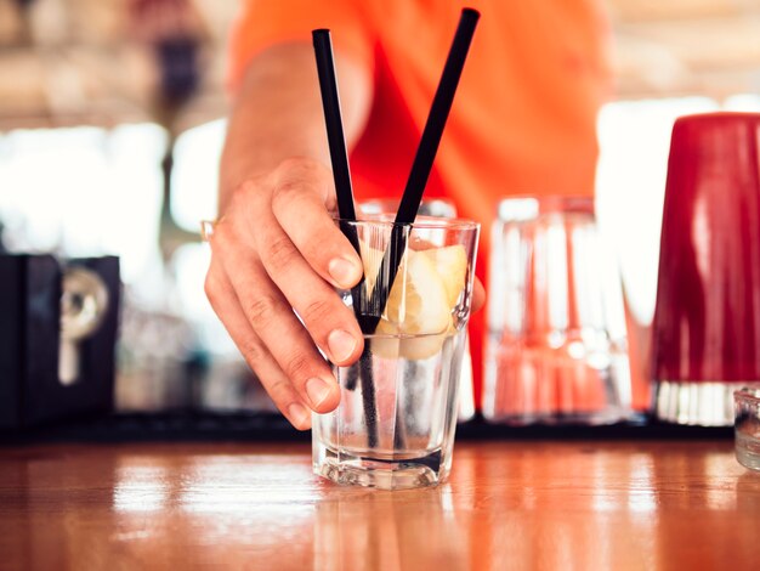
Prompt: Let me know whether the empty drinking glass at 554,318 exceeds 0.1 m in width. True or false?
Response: False.

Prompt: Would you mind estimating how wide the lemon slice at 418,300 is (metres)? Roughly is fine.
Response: 0.04

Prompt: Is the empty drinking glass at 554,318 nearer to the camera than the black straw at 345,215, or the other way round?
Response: black straw

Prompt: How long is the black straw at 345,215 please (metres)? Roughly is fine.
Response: 0.14

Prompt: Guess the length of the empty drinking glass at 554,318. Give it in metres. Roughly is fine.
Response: 0.11

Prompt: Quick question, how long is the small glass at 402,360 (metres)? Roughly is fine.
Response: 0.09

